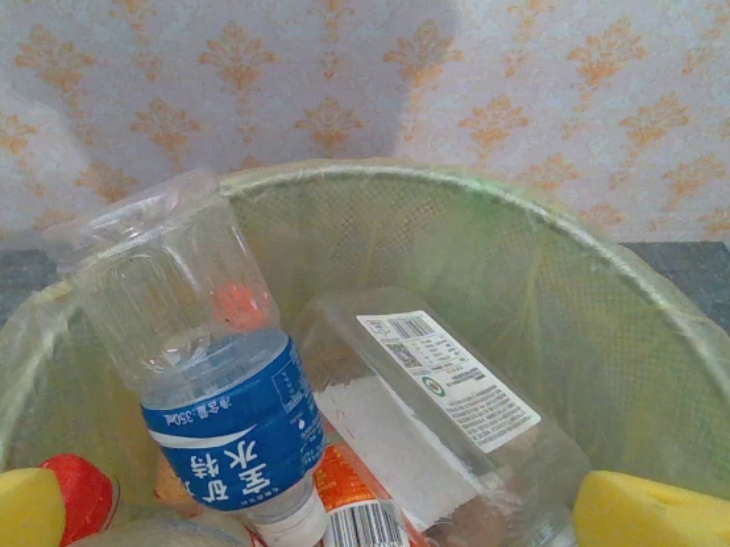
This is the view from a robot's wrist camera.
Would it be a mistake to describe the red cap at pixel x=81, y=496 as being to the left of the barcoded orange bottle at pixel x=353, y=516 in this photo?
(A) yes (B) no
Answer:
(B)
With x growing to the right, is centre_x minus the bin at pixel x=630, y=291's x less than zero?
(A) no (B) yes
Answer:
(B)
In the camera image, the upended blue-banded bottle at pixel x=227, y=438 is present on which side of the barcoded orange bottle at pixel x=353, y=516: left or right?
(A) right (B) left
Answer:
(B)
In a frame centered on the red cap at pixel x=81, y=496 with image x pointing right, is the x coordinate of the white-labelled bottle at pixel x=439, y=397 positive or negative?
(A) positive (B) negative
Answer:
(A)
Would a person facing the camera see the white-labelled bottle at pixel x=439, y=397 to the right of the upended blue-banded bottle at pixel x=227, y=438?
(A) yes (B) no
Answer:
(B)
